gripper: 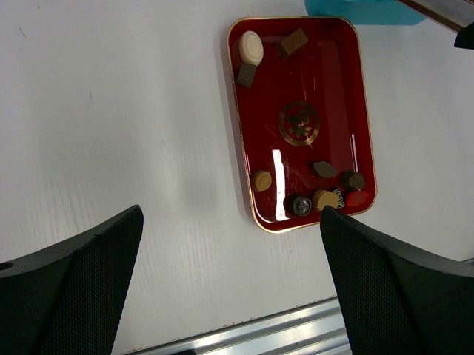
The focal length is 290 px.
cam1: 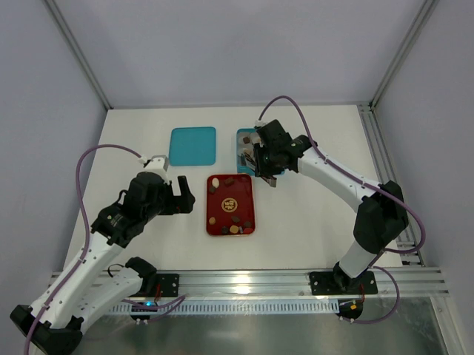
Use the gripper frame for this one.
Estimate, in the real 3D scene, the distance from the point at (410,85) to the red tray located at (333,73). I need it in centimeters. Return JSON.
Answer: {"answer_cm": 12.4}
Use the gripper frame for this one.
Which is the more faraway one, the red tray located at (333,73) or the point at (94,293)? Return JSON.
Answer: {"answer": "red tray located at (333,73)"}
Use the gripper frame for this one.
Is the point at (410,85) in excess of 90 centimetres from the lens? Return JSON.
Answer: {"answer": false}
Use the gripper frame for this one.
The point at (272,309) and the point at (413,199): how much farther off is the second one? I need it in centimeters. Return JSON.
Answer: {"answer_cm": 5.5}
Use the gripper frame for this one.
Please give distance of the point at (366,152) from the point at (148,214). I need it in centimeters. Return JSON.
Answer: {"answer_cm": 27.1}
